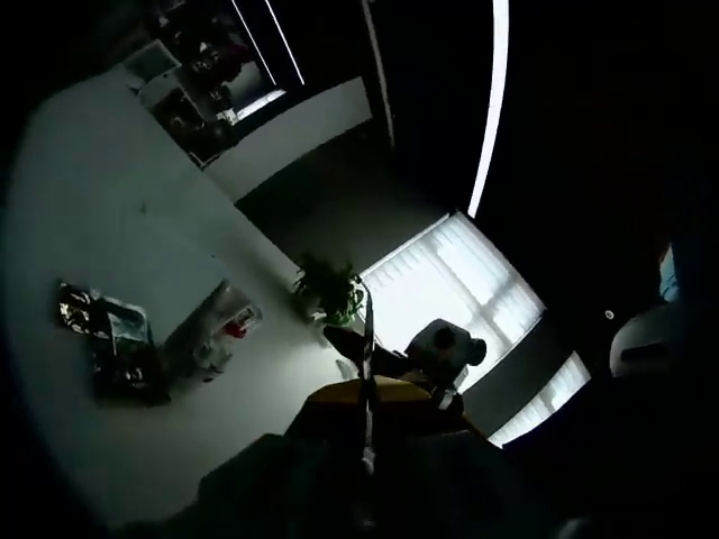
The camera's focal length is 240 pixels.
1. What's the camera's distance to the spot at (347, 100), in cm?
252.7 cm
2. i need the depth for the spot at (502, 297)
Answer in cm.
242.9 cm
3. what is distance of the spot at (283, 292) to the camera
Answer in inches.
42.6 in
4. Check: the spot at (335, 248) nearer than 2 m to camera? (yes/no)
no
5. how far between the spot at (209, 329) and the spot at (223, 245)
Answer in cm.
56.4 cm
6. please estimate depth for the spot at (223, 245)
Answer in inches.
28.4 in
